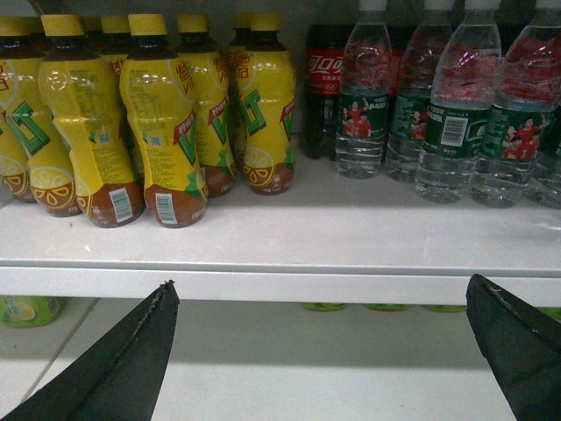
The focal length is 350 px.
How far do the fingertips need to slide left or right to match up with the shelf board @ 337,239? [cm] About 4.6 cm right, I think.
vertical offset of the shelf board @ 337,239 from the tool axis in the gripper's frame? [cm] The gripper should go 13.9 cm down.
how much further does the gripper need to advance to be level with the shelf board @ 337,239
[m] 0.236 m in the pointing direction.
